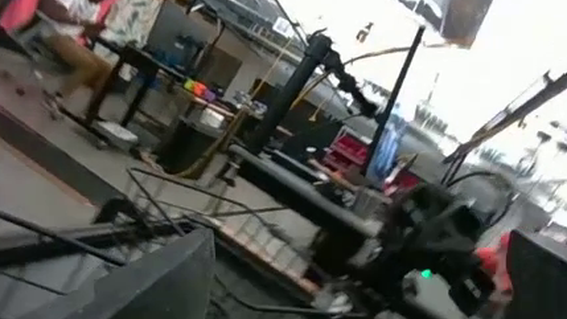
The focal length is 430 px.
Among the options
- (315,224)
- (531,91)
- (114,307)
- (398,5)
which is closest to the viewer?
(114,307)

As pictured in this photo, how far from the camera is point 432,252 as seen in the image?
21.01 inches

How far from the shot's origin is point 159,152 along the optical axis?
4436 millimetres

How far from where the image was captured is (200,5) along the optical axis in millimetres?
5411

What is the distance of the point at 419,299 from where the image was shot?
1.027 m

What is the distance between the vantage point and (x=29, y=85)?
4800 millimetres

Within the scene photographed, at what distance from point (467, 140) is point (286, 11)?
2.496 m

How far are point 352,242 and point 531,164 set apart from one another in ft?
12.826

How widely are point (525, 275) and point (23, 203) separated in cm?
295.1

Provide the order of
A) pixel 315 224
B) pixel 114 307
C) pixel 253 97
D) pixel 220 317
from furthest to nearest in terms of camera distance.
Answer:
pixel 253 97 > pixel 315 224 > pixel 220 317 > pixel 114 307

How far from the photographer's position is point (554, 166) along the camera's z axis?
4147mm

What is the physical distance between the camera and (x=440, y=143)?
460.5cm

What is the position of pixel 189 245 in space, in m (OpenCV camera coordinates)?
(-0.020, 0.019, 0.095)

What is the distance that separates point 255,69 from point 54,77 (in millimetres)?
2157

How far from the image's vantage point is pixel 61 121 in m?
4.487

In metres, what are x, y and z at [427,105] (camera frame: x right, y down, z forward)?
(1.599, -0.600, 4.626)

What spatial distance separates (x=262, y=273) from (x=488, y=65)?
4340 millimetres

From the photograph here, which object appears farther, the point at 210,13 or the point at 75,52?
the point at 210,13

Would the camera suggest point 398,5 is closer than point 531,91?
No

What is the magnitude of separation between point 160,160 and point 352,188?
11.211 ft

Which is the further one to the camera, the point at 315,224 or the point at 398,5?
the point at 398,5

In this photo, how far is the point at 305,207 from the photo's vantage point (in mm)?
1201

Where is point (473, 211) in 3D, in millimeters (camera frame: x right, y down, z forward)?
(270, 73, 580)
